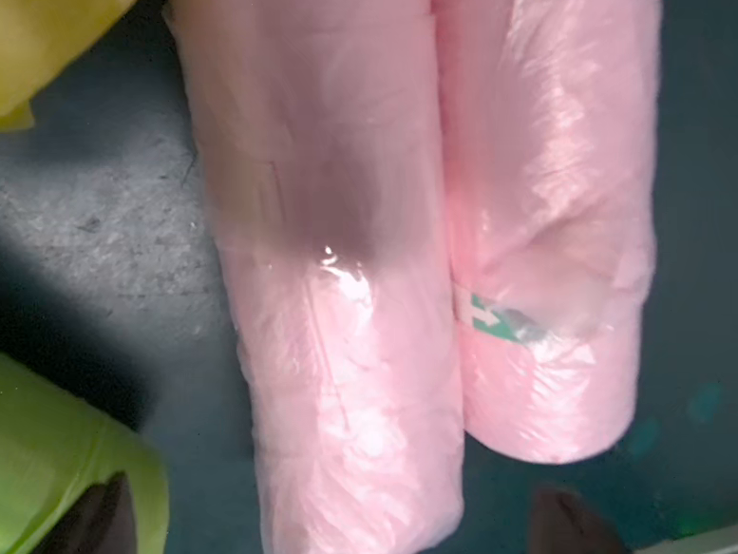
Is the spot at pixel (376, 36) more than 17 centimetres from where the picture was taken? No.
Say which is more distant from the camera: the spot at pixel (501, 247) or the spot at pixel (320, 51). The spot at pixel (501, 247).
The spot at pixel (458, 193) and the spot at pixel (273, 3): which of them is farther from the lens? The spot at pixel (458, 193).
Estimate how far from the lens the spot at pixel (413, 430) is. 15.4 centimetres.
